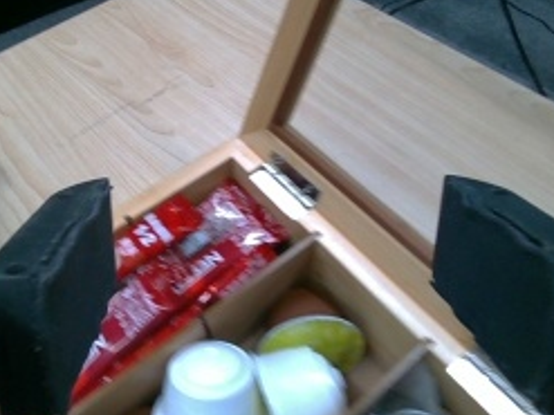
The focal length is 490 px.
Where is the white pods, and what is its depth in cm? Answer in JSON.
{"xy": [211, 393], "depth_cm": 20.0}
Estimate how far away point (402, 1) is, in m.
1.572
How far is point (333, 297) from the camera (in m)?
0.251
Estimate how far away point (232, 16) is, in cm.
48.4
